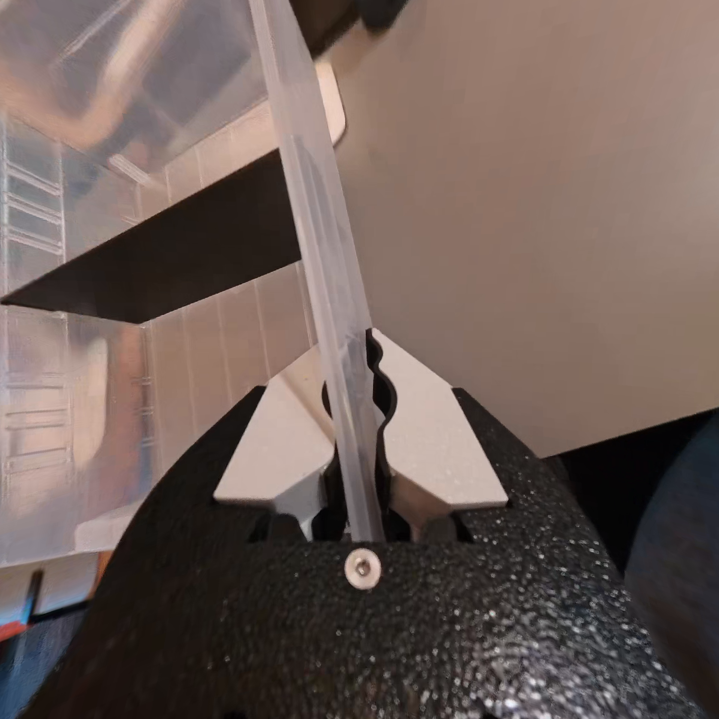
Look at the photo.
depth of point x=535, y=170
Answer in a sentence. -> The photo places point x=535, y=170 at a depth of 9.3 inches.
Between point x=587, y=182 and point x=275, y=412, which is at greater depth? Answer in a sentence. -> Of point x=587, y=182 and point x=275, y=412, the camera is farther from point x=587, y=182.
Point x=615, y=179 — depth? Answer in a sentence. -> The camera is separated from point x=615, y=179 by 8.2 inches.
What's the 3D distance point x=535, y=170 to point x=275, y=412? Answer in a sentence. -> Point x=275, y=412 lies at a distance from point x=535, y=170 of about 10.9 inches.
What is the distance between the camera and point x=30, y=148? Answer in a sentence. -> Point x=30, y=148 appears at a camera distance of 8.8 inches.
